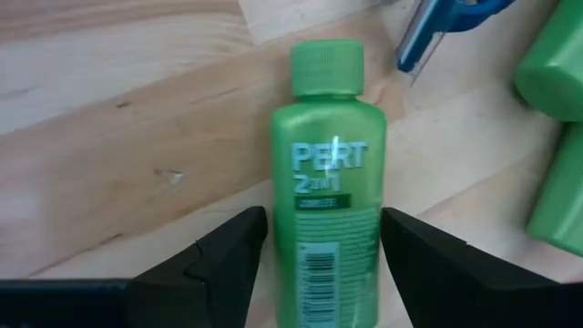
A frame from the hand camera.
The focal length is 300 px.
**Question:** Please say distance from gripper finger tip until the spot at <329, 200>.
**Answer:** Approximately 1.2 inches

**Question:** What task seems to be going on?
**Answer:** A gripper is picking up or placing a green shampoo bottle on a wooden surface.

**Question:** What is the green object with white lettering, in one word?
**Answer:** Bottle

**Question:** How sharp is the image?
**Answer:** Slightly blurry and low resolution.

